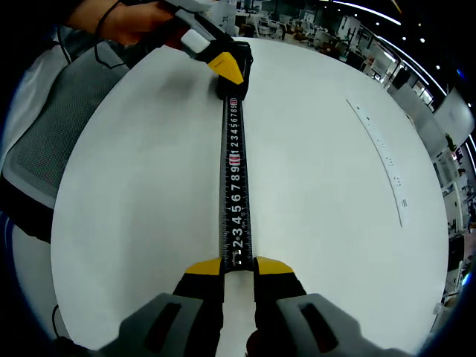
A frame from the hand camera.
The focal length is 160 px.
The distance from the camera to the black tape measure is 0.125 metres.
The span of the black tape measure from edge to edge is 0.023 metres.
